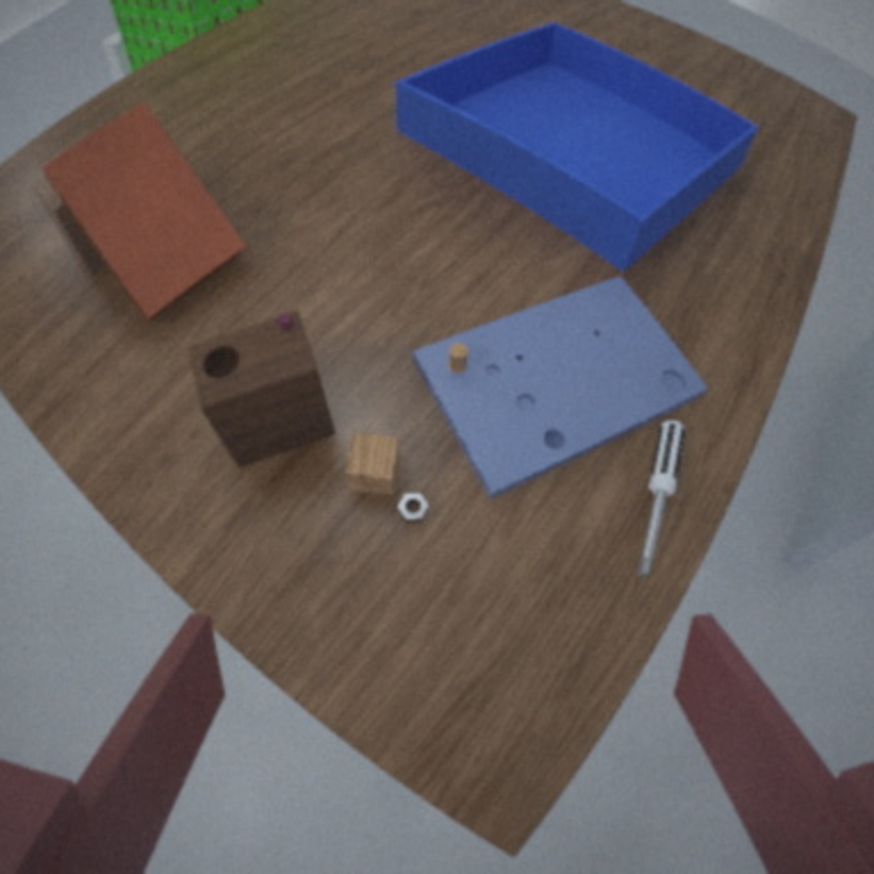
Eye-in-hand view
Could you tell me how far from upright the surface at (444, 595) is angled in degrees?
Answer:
90
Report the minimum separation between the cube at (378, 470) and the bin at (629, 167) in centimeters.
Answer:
25
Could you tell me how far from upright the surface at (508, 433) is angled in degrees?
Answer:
90
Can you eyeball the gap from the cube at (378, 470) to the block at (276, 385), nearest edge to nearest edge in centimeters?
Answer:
2
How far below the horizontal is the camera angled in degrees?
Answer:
63
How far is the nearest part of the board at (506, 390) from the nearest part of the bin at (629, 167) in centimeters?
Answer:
2
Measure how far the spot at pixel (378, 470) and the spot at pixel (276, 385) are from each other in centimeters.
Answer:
8
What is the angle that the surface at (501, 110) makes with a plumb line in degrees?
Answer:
90
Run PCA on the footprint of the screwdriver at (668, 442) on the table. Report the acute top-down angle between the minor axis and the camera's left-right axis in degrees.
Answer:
18
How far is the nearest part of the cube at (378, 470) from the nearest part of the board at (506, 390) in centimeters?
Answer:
4
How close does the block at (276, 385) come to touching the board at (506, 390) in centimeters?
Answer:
7
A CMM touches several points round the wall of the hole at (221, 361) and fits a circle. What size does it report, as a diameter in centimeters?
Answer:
2
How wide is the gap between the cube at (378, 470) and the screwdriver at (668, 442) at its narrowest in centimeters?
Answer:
16
